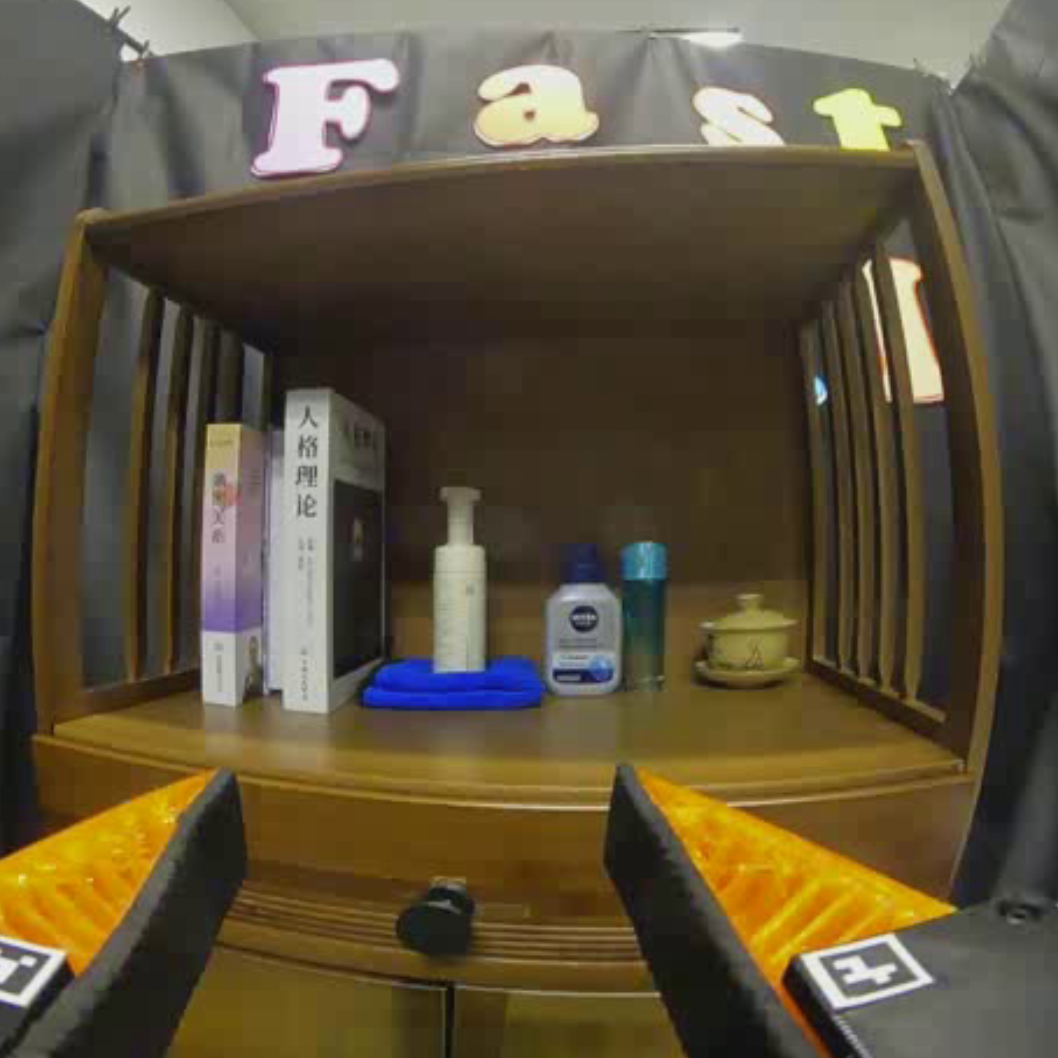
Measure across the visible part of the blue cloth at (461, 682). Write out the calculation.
Actual size: about 12.7 cm
Endpoints: (369, 682), (541, 682)
Size in the image = 541 - 369 = 172 px
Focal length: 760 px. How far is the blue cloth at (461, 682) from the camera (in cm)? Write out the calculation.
Distance = focal length * actual size / size in the image = 760 * 12.7 / 172 = 56.1 cm
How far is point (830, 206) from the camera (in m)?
0.438
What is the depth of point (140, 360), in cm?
54.7
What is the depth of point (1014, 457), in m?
1.084
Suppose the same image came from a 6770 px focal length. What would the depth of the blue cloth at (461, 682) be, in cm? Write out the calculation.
Distance = focal length * actual size / size in the image = 6770 * 12.7 / 172 = 499.9 cm
